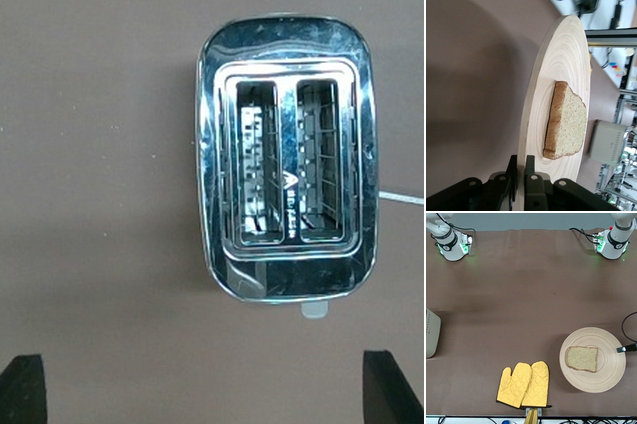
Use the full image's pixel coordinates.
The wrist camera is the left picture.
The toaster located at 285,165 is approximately 16 cm in width.
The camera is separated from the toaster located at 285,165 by 47 cm.
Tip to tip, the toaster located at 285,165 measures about 25 cm.
